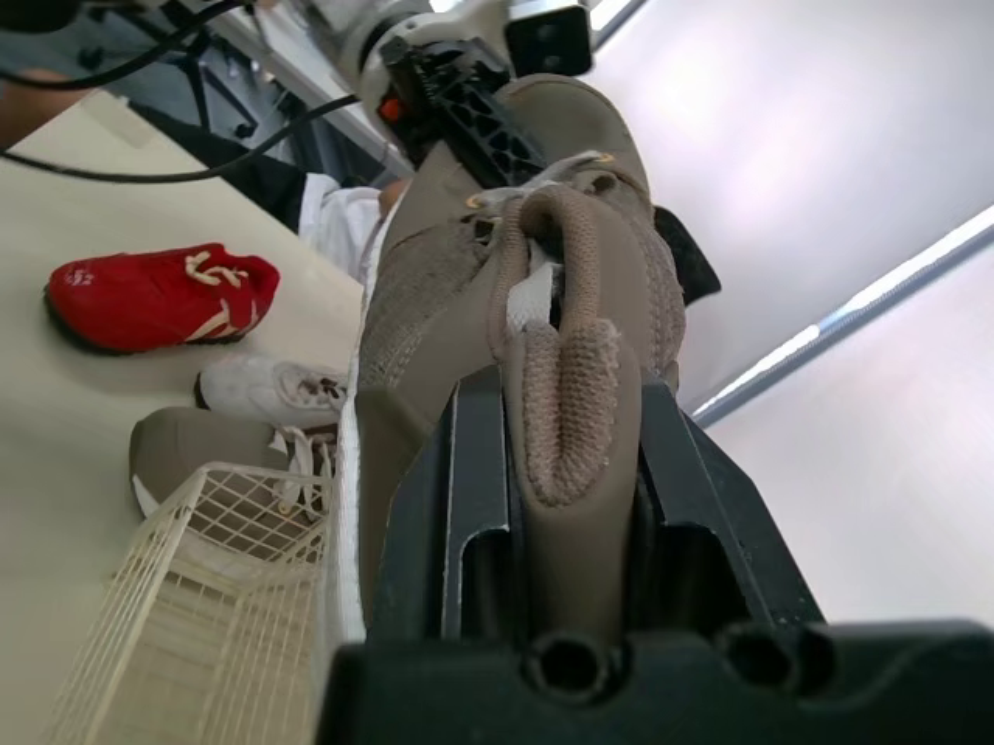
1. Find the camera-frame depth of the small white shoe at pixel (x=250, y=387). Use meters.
Depth: 0.44 meters.
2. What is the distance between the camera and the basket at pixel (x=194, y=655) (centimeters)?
Estimated at 33 centimeters.
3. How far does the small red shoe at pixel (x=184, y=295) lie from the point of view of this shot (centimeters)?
Close to 42 centimeters.
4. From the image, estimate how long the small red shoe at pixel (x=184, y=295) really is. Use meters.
Roughly 0.15 meters at its longest.
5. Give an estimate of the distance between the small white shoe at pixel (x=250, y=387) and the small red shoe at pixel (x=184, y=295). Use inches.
Roughly 3 inches in a straight line.
